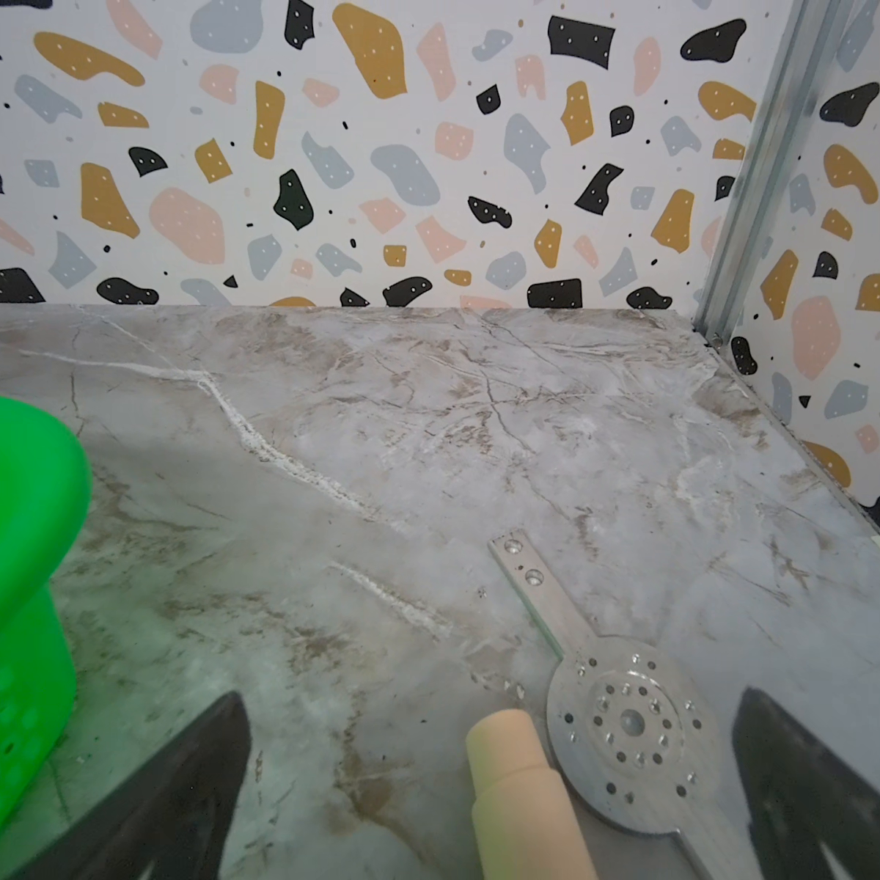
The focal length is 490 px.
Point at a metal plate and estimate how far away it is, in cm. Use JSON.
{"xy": [631, 724], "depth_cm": 19.4}
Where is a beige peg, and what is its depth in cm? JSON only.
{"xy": [515, 785], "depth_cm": 15.1}
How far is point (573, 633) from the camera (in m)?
0.22
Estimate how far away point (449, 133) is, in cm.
40.9
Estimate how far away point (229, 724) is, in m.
0.09
